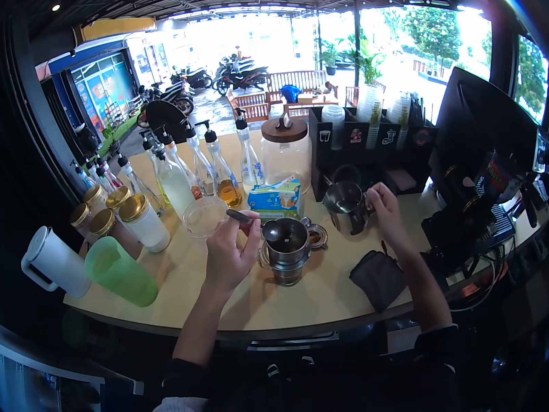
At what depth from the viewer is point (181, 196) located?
52.6 centimetres

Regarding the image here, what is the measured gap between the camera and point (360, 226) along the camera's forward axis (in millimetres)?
419

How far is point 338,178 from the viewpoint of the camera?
62.6 centimetres

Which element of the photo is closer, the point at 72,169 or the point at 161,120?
the point at 72,169

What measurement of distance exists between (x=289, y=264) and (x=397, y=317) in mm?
932

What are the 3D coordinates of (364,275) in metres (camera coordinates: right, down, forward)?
(0.219, 0.165, 0.456)

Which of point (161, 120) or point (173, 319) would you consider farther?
point (161, 120)

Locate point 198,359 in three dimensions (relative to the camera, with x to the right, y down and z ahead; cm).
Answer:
(-12.5, 26.0, 26.9)

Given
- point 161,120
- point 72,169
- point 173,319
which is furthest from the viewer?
point 161,120

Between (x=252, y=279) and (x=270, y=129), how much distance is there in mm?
383

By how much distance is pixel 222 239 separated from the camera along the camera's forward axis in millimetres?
258

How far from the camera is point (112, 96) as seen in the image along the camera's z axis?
527.9cm

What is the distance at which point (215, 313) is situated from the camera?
0.280m

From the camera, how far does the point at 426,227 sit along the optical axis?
20.42 inches

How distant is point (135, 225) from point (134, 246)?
119 mm

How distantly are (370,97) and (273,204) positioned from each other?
39.6 centimetres

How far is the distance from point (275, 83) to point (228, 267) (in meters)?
5.286

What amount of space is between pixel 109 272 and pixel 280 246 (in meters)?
0.357

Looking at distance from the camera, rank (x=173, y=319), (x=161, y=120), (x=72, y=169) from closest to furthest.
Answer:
(x=173, y=319)
(x=72, y=169)
(x=161, y=120)

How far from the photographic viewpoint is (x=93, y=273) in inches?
12.51

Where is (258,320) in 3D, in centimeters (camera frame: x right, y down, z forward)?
(-3.3, 24.9, 41.2)

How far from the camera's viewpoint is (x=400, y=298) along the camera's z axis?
0.403m
